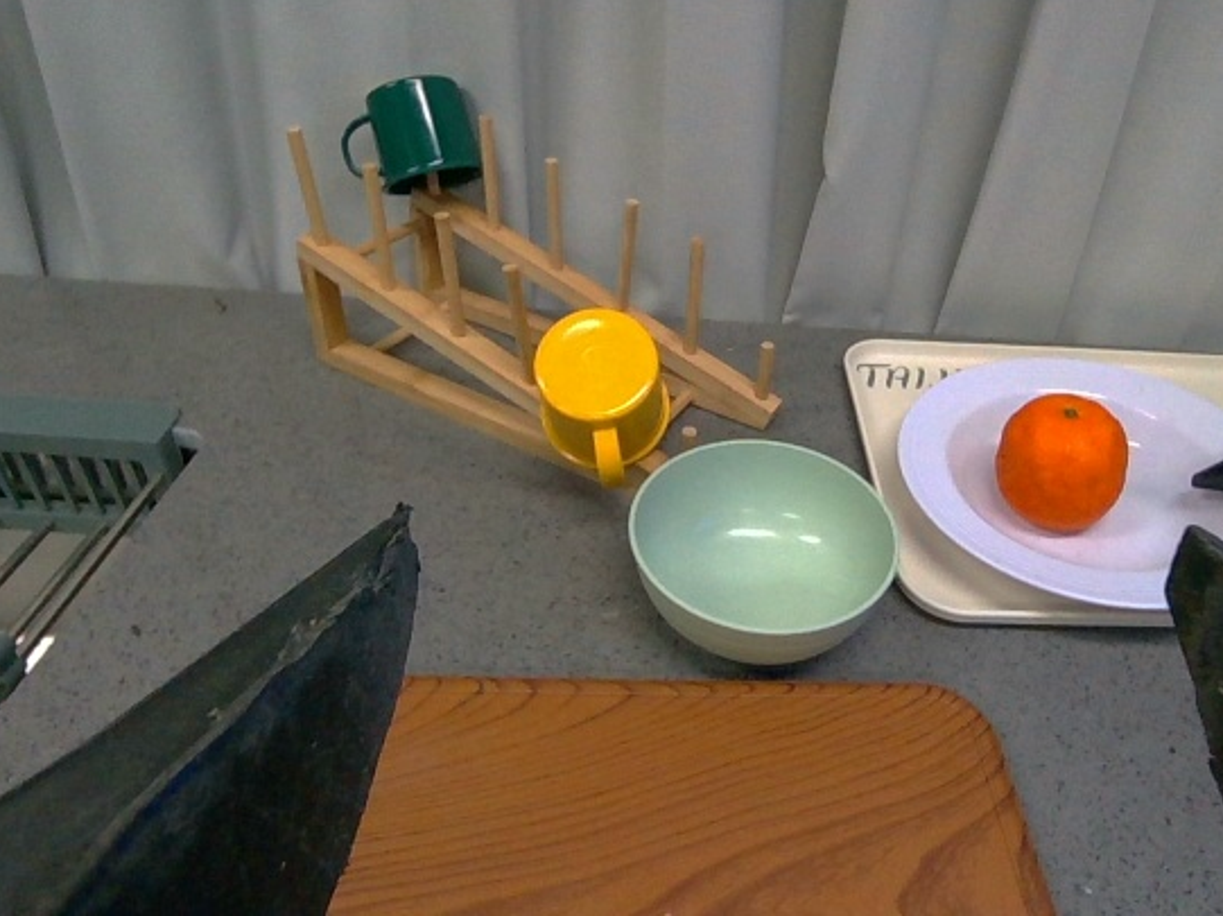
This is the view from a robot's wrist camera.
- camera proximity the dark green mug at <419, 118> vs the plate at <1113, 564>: plate
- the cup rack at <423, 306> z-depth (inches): 22.8
